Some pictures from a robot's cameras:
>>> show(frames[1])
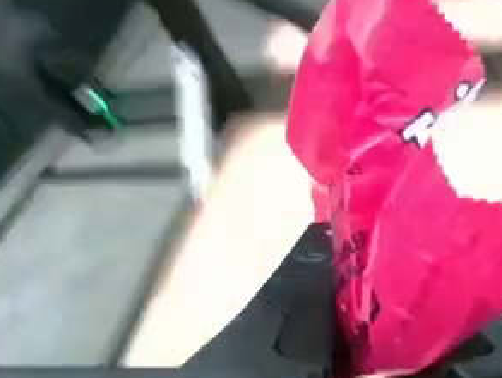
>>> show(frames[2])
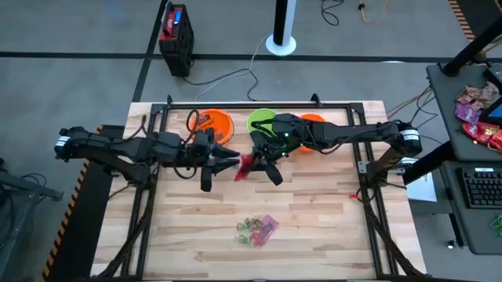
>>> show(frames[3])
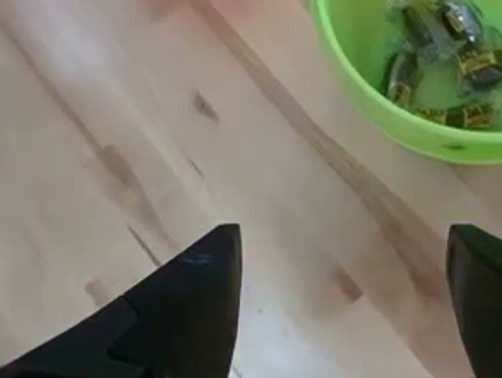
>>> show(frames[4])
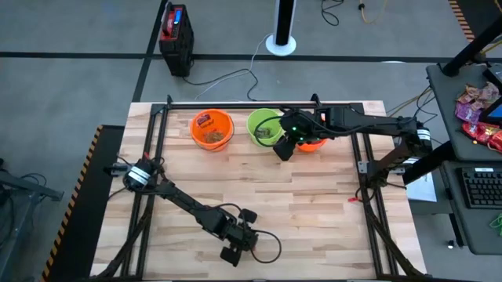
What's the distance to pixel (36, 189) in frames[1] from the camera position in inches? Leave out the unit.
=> 99.9
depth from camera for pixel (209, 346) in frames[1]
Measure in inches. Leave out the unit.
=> 2.5
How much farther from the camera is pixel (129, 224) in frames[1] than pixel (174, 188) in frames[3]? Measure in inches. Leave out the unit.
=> 12.1
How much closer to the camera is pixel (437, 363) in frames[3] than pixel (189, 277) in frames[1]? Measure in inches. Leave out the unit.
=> 9.4
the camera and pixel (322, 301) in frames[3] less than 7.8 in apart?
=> Nope.
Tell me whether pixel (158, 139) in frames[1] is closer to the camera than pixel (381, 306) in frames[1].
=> Nope.
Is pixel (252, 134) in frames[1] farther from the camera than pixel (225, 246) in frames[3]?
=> Yep.
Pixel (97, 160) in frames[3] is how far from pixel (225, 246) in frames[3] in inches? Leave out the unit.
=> 11.5
